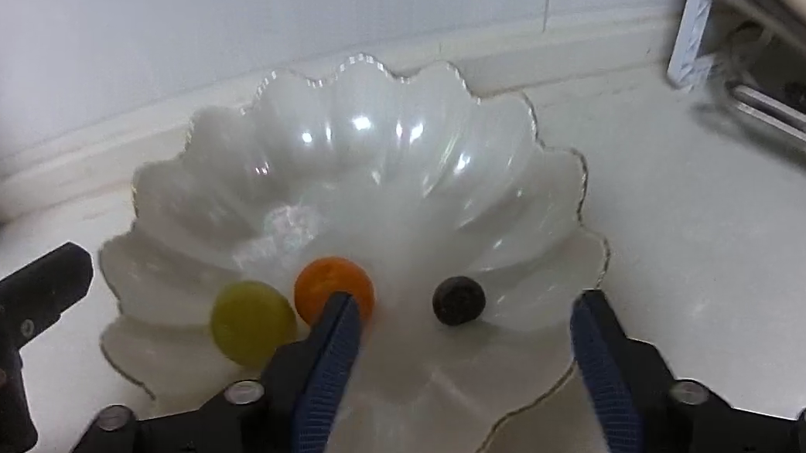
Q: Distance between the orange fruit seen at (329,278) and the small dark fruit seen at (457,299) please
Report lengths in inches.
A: 2.7 in.
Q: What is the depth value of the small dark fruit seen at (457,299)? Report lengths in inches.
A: 9.8 in.
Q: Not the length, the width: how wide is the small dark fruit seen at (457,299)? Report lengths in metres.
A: 0.029 m.
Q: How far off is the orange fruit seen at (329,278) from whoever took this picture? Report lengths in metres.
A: 0.242 m.
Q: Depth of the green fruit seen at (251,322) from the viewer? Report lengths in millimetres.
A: 219 mm.
